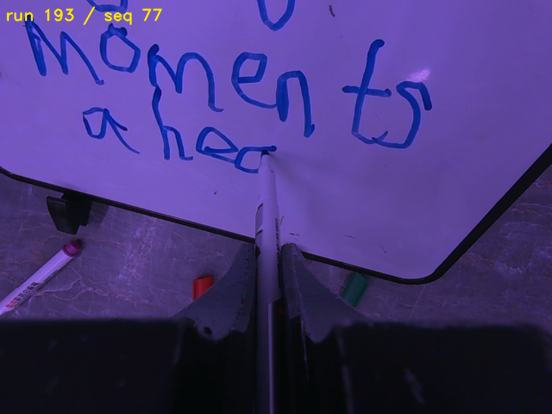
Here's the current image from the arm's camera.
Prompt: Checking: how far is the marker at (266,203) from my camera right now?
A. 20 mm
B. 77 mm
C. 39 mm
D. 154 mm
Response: D. 154 mm

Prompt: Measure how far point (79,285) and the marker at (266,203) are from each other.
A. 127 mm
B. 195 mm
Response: B. 195 mm

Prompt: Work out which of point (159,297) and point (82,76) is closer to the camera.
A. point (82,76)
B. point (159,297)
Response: A. point (82,76)

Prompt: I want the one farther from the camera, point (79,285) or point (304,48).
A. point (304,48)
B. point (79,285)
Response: B. point (79,285)

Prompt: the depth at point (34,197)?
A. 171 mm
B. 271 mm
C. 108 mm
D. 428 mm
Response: B. 271 mm

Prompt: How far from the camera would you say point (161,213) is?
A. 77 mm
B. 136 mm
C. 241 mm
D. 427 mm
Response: C. 241 mm

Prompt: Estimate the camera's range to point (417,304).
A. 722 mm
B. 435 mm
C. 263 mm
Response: C. 263 mm

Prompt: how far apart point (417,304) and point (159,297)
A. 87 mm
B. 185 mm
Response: B. 185 mm

